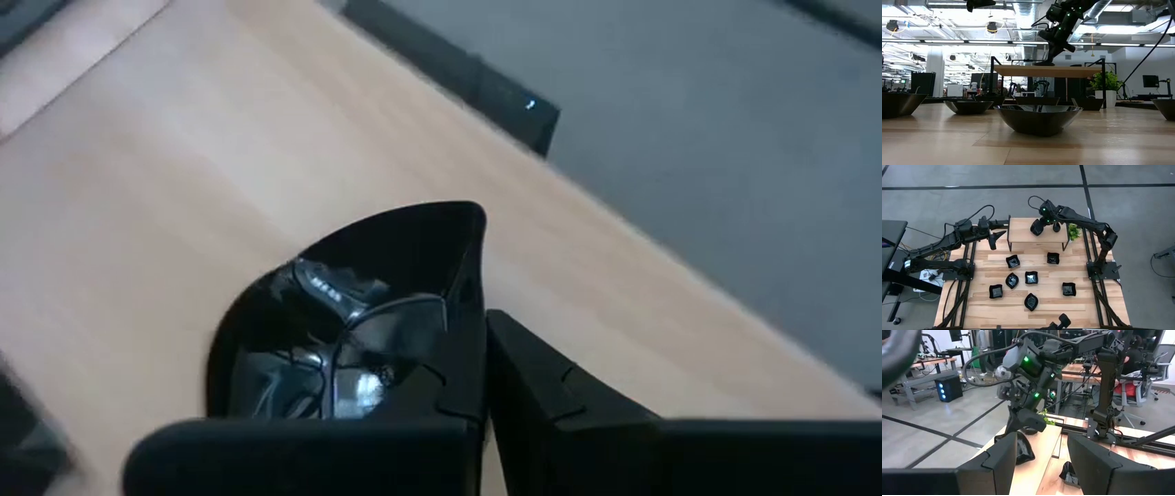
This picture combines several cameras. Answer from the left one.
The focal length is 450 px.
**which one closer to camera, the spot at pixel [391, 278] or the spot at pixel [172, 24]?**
spot at pixel [391, 278]

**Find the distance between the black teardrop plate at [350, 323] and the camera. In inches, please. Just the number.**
5.3

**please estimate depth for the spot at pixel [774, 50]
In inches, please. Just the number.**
50.8

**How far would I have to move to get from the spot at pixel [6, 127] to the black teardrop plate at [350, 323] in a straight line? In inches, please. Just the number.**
17.4

